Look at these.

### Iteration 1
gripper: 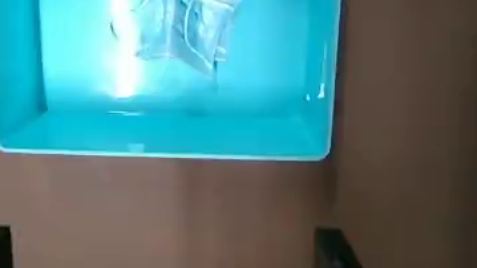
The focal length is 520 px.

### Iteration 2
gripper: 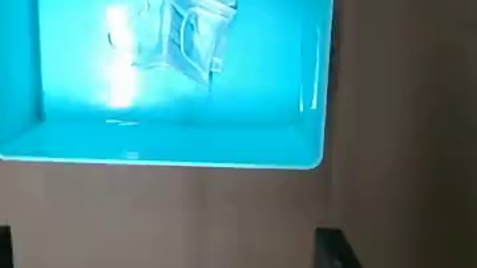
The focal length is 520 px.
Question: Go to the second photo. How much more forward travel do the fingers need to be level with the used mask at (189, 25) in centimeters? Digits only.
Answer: 42.0

